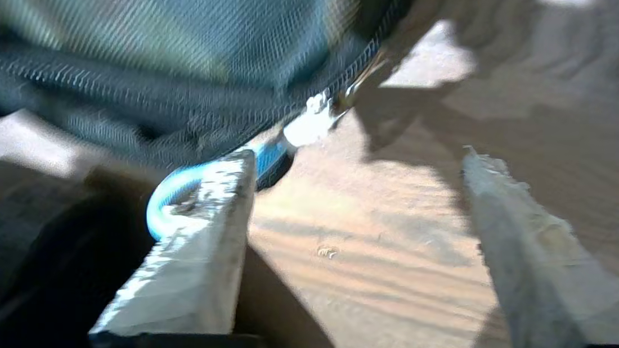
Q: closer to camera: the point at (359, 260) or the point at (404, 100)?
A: the point at (404, 100)
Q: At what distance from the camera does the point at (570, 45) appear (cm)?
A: 22.2 centimeters
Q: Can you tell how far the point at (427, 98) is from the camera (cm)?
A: 25.6 centimeters
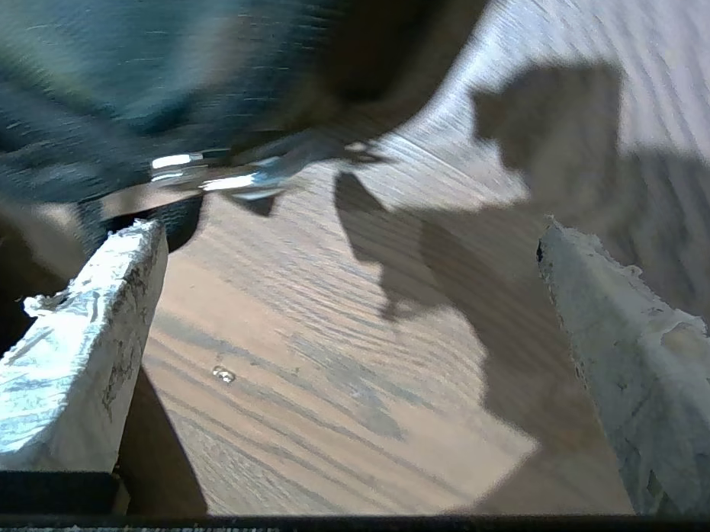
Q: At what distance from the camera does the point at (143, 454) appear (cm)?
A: 39.2 centimeters
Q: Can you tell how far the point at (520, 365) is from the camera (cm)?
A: 29.4 centimeters
